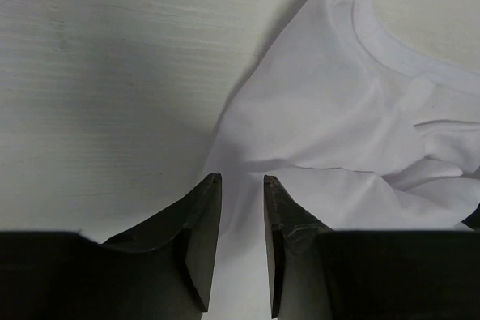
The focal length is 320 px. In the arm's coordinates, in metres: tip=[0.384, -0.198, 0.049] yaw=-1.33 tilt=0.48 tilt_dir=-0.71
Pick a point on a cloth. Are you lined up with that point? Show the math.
Cloth: at (373, 130)
Where the gripper would land: (221, 148)
Gap right in the picture: about 0.096 m
Gap up in the picture: about -0.007 m (as if seen from straight overhead; perspective puts the point's pixel above the landing spot)
Picture right, in the arm's axes = (cos(yaw), sin(yaw)) = (cos(-1.33), sin(-1.33)) = (0.238, -0.971)
Picture up, in the arm's axes = (-sin(yaw), cos(yaw)) = (0.971, 0.238)
Move = gap right * picture right + gap up * picture up = 0.096 * (0.238, -0.971) + (-0.007) * (0.971, 0.238) = (0.016, -0.095) m
Target = tip + move = (0.384, -0.198) + (0.016, -0.095) = (0.400, -0.293) m
Distance to move = sqrt(0.016^2 + (-0.095)^2) = 0.096 m
Lined up (within 0.02 m)? 0.096 >= 0.02, so no
